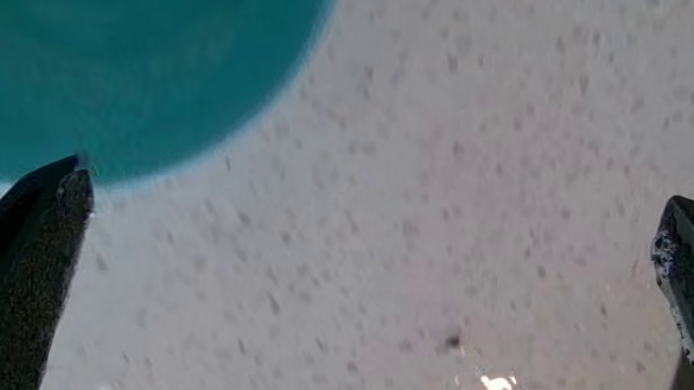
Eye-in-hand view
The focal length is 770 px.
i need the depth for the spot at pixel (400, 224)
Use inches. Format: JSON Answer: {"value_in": 9.0}
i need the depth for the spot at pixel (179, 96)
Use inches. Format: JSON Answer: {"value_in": 7.4}
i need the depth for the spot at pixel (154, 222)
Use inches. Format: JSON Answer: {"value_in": 8.3}
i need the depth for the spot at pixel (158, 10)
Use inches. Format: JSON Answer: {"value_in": 7.6}
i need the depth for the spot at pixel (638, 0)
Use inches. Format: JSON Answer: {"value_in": 8.8}
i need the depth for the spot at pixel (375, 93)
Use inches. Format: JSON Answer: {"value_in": 8.4}
